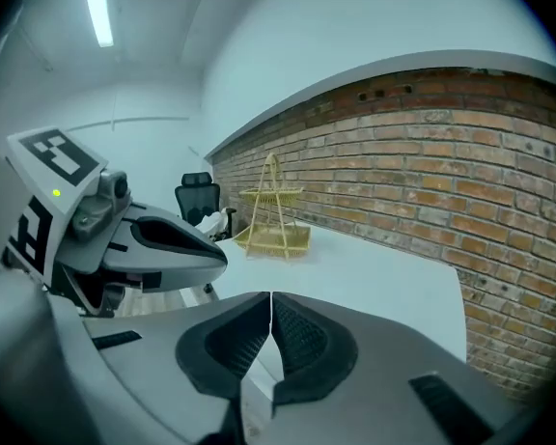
distance camera to the chair at pixel (x=197, y=196) (centimetres): 149.8
direct distance the surface at (x=284, y=196)–the surface at (x=198, y=248) (centimetres): 34.5
the surface at (x=211, y=263) depth estimate (centimetres): 11.2
the surface at (x=284, y=196) camera range (centimetres): 43.4
depth at the surface at (x=382, y=220) (centimetres): 52.6
depth to the surface at (x=352, y=136) (centimetres): 54.3
